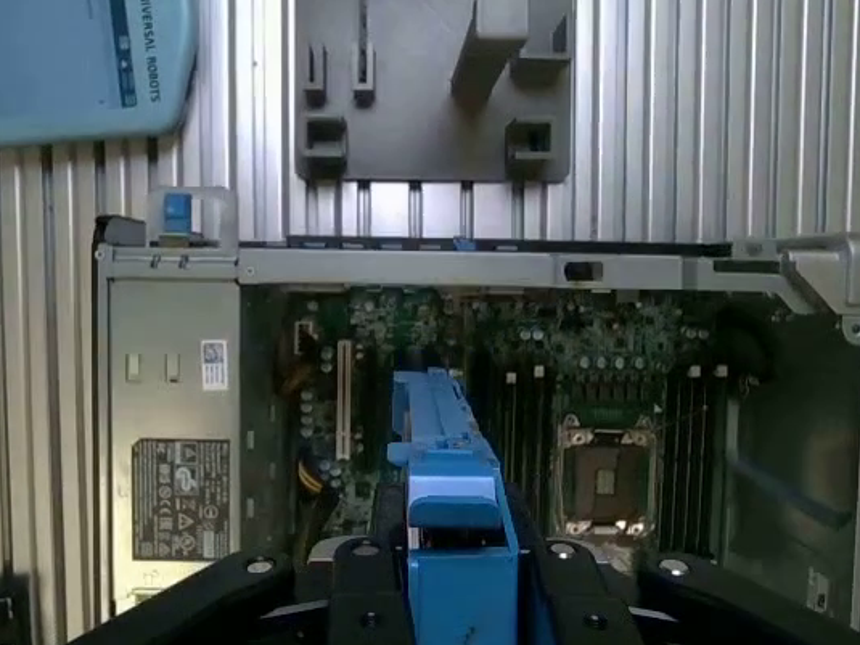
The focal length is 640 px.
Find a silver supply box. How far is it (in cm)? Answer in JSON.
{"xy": [179, 449], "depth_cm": 32.2}
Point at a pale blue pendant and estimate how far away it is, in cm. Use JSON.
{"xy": [34, 21], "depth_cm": 44.1}
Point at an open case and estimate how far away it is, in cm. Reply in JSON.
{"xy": [531, 261], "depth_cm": 31.6}
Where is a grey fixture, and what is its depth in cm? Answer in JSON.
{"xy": [434, 61], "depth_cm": 47.2}
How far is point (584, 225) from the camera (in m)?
0.486
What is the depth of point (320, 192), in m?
0.478
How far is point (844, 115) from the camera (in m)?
0.484
